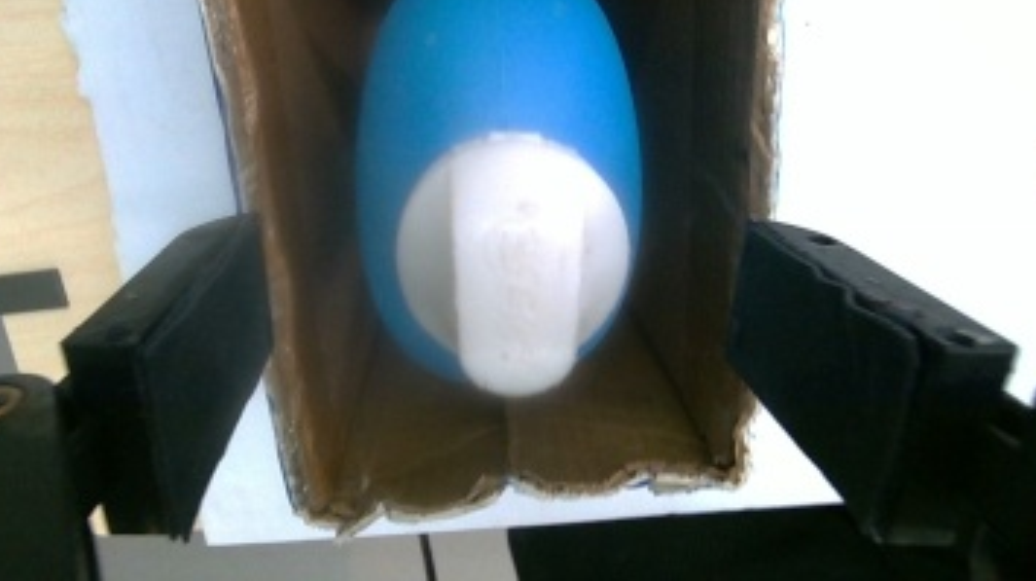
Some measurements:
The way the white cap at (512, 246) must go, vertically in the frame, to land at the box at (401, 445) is down.
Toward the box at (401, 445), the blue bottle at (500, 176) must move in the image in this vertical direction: down.
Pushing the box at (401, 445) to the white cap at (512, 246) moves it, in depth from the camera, closer
